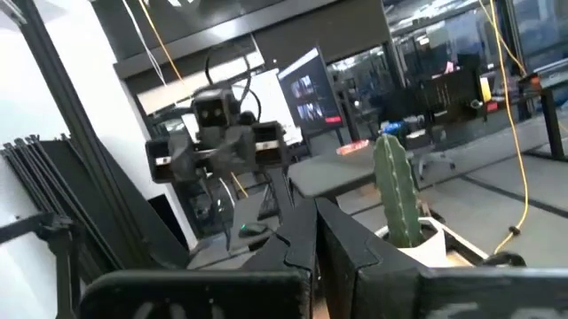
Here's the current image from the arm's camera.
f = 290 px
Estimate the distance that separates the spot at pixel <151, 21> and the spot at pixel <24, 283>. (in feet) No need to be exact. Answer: 9 ft.
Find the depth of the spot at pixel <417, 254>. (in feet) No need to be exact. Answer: 2 ft.
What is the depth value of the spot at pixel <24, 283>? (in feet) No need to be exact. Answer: 8 ft.
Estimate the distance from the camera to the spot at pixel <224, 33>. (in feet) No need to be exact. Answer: 11 ft.
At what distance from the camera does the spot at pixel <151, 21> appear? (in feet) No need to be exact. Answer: 11 ft.
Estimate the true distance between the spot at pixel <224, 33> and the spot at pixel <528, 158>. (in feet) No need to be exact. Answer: 12 ft.
